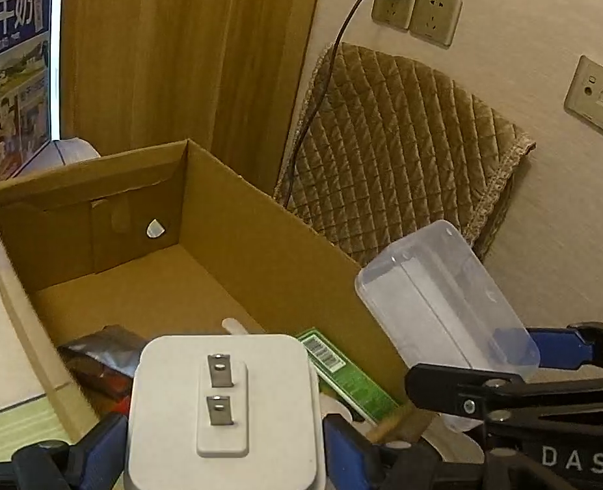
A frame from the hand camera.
Checking pixel (536, 265) against pixel (393, 367), the farther from the camera turns out to be pixel (536, 265).
The camera is separated from pixel (334, 69) by 84.6 cm.
Along the camera's viewing axis, pixel (34, 265) is 41.0 cm out.
The distance from the camera to pixel (269, 430) comes out to 12.9 cm.
The distance separating pixel (386, 176) and pixel (269, 430) is roughly 72.0 cm.
By my estimate, pixel (386, 176) is 81.2 cm from the camera.
In camera coordinates, pixel (414, 352) has a depth of 20.1 cm.
